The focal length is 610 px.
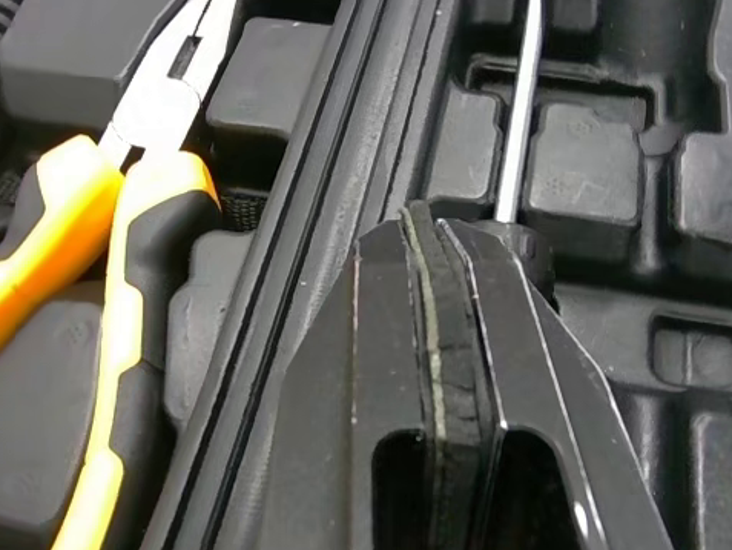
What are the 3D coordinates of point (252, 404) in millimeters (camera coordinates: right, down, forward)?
(-18, 20, 98)

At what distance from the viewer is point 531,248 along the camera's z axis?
0.097 meters

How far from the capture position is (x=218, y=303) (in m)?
0.109

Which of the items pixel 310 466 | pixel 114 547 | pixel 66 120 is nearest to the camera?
pixel 310 466

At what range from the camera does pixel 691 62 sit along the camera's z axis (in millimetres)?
128

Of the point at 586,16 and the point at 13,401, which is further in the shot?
the point at 586,16

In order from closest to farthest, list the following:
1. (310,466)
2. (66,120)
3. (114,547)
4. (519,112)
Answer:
(310,466) → (114,547) → (519,112) → (66,120)

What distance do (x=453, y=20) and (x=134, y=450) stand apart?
0.108m

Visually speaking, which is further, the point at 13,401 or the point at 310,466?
the point at 13,401

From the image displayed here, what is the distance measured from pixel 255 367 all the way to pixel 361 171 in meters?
0.042

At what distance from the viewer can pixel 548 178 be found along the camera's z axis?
113mm

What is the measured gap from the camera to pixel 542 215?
0.363 feet

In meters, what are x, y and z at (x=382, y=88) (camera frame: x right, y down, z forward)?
(0.004, -0.040, 0.127)

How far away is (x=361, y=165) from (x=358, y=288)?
0.052 metres

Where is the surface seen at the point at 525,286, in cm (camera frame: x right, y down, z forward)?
(1.9, 0.1, 7.0)

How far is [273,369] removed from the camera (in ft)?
0.328

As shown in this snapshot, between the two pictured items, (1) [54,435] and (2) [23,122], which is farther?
(2) [23,122]

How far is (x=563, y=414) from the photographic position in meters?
0.057

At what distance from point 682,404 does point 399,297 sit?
0.186 feet

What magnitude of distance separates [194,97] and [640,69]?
0.103 metres

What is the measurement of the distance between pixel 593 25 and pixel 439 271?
0.312 feet

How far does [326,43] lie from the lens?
13.6cm

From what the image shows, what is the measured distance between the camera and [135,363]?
105 mm
